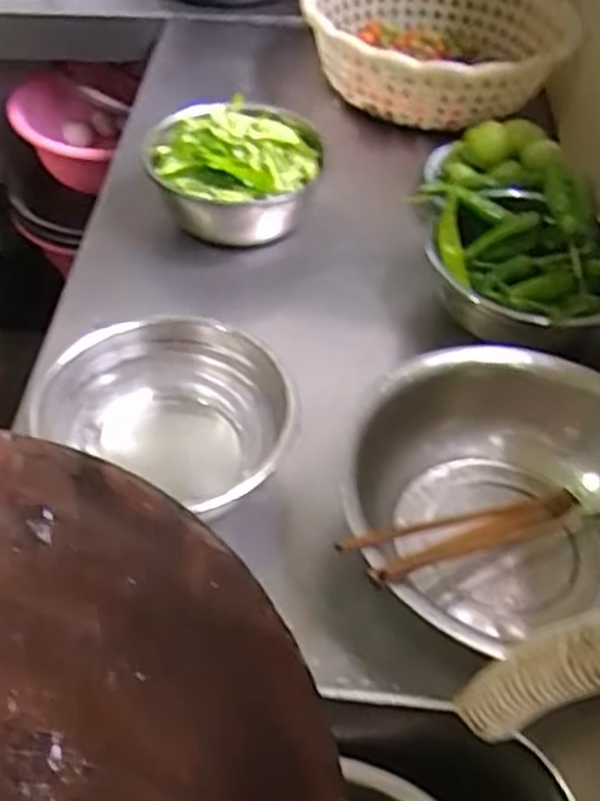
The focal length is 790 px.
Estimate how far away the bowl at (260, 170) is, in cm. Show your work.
Edges: (143, 164), (323, 164)
Actual size ≈ 18.8 cm
Apparent size = 323 − 143 = 180 px
Distance = focal length × actual size ÷ apparent size = 790 × 18.8 ÷ 180 = 82.5 cm
